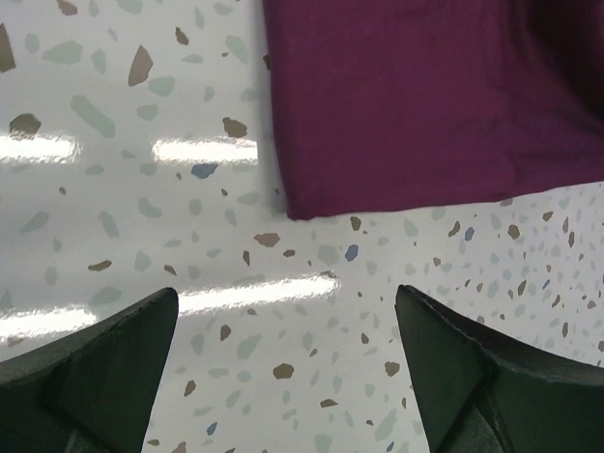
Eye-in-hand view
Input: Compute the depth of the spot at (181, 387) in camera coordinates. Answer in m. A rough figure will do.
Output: Maybe 0.28 m.
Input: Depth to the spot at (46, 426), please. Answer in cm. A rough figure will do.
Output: The spot at (46, 426) sits about 7 cm away.
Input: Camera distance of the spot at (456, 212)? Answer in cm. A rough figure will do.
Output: 38 cm from the camera.
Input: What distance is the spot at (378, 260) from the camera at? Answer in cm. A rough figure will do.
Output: Depth: 35 cm.
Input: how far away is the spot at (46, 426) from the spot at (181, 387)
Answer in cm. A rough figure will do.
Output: That's roughly 23 cm.
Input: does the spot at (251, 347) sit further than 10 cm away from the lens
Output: Yes.
